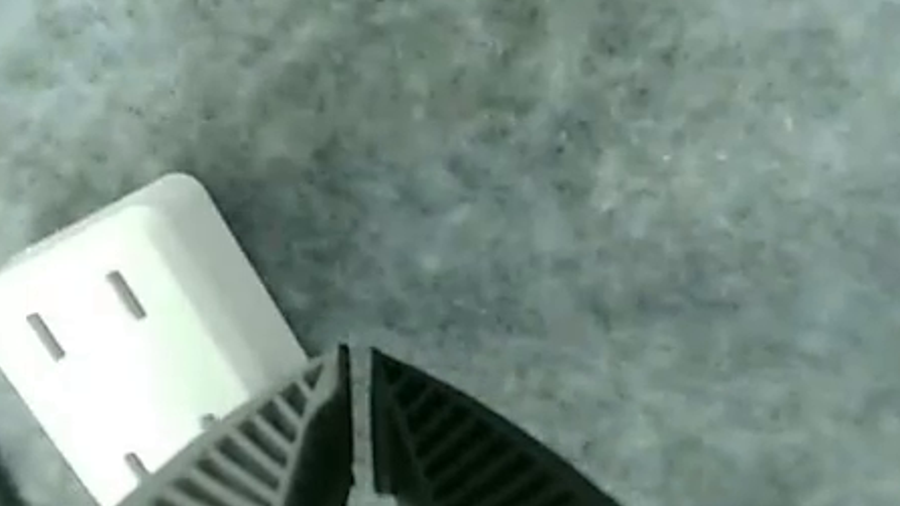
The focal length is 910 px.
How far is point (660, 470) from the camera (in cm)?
13.6
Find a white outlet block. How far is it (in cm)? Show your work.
Position in the image: (124, 331)
Edges: (28, 406), (243, 253)
Size in pixels = sqrt((243 - 28)^2 + (406 - 253)^2) = 264 px
Real size: about 3.4 cm
Distance = focal length * real size / size in pixels = 910 * 3.4 / 264 = 11.7 cm
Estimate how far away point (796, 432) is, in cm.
13.4
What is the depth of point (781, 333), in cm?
13.2
